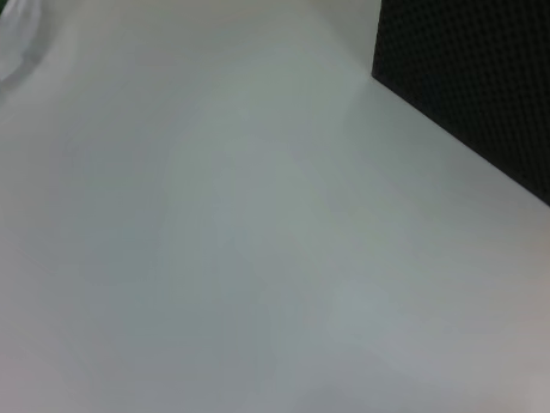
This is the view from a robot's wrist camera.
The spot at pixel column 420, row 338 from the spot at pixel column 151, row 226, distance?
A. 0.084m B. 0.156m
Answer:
A
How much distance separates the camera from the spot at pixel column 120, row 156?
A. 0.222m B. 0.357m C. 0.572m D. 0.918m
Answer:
A
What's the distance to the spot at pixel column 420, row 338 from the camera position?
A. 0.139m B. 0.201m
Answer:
B
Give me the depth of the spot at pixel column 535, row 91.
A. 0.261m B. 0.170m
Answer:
B
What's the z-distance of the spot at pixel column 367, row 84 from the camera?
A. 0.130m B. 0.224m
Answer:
B
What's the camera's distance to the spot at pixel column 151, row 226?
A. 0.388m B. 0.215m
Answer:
B
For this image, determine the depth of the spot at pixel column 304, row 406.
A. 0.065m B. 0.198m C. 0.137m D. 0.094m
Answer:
B
